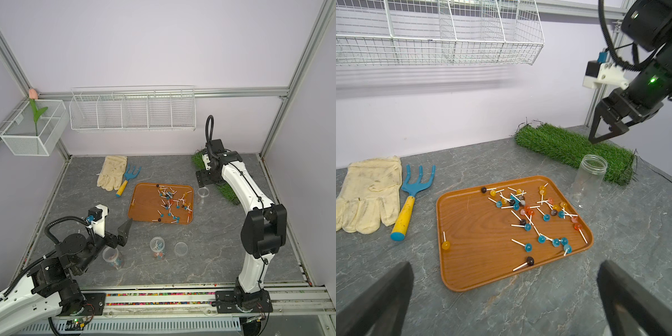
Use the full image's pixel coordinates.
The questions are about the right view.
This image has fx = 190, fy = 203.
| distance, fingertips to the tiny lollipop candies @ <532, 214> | 34.5 cm |
